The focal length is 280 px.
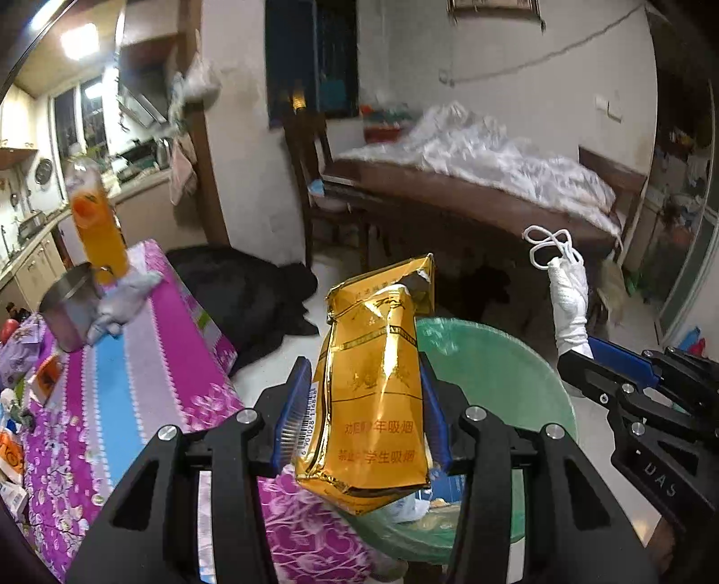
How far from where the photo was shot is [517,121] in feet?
3.850

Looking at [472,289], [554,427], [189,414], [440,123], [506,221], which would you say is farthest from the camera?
[440,123]

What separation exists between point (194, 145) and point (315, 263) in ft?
3.517

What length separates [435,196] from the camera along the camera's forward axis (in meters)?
0.606

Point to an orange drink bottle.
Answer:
(97, 224)

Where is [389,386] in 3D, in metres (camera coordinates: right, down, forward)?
(0.009, 0.030, 0.089)

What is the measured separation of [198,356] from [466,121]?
5.372 ft

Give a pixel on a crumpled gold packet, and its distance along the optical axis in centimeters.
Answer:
[375, 395], 8.8 centimeters

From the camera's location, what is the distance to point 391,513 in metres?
0.216

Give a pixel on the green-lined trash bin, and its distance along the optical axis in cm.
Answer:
[503, 369], 28.9 cm

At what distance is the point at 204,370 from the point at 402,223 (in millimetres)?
556

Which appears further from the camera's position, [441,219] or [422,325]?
[441,219]

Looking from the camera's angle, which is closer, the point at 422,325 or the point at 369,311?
the point at 369,311

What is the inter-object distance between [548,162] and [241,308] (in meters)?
1.471

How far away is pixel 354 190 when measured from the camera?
2.370ft

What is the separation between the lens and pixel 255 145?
1236mm

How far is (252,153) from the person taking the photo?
1242mm

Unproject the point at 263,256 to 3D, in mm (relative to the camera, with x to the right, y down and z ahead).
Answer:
(-612, -249, 1611)

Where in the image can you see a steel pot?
[68, 309]

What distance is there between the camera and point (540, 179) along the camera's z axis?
2.359 feet

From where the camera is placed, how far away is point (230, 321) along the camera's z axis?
1.098 metres
